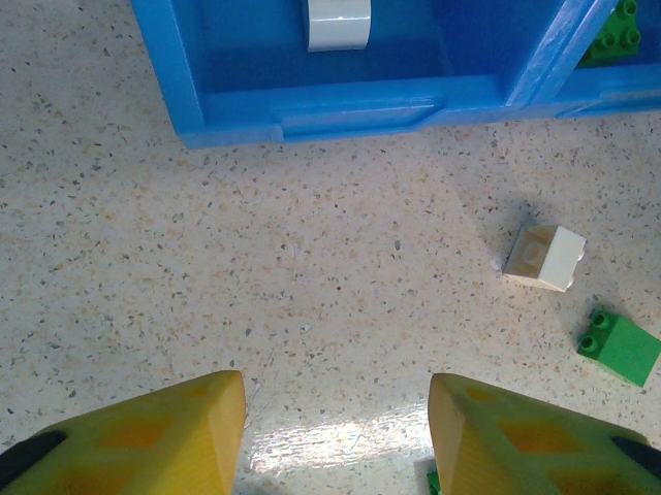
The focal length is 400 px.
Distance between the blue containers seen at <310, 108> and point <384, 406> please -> 167 mm.
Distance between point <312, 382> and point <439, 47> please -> 199 mm.
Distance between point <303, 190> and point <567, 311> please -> 181 mm.
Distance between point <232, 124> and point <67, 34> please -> 114 mm.
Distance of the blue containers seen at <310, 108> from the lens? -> 165 mm.
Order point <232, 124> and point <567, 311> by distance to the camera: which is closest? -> Point <232, 124>.
